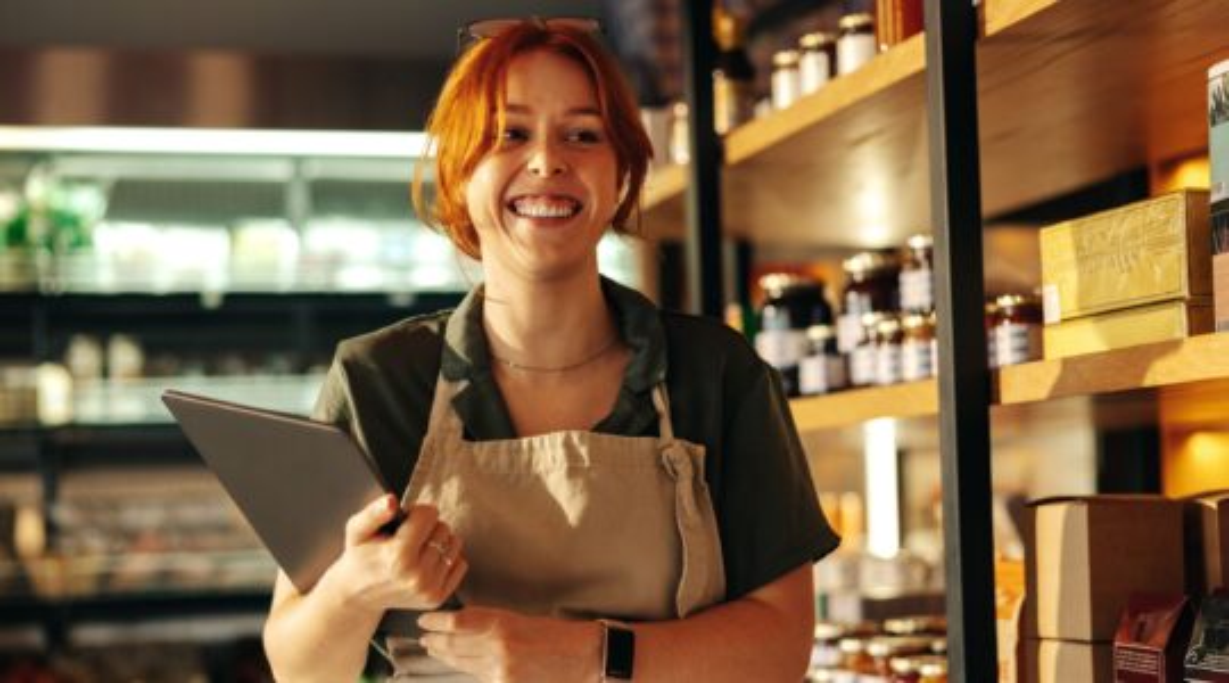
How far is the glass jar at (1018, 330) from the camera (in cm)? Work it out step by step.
Opposite edges: (1015, 294), (1015, 364)
True size ~ 7.6 cm
Size in the image = 364 - 294 = 70 px
Focal length ~ 1880 px
Depth = focal length * true size / size in the image = 1880 * 7.6 / 70 = 204.1 cm
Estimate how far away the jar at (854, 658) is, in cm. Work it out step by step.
Opposite edges: (856, 638), (856, 673)
True size ~ 4.9 cm
Size in the image = 673 - 638 = 35 px
Depth = focal length * true size / size in the image = 1880 * 4.9 / 35 = 263.2 cm
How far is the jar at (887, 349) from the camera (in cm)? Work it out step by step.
Opposite edges: (890, 314), (888, 384)
True size ~ 9.0 cm
Size in the image = sqrt((890 - 888)**2 + (384 - 314)**2) = 70 px
Depth = focal length * true size / size in the image = 1880 * 9.0 / 70 = 241.7 cm
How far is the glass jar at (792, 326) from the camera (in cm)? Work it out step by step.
Opposite edges: (798, 274), (788, 395)
True size ~ 18.8 cm
Size in the image = sqrt((798 - 788)**2 + (395 - 274)**2) = 121 px
Depth = focal length * true size / size in the image = 1880 * 18.8 / 121 = 292.1 cm
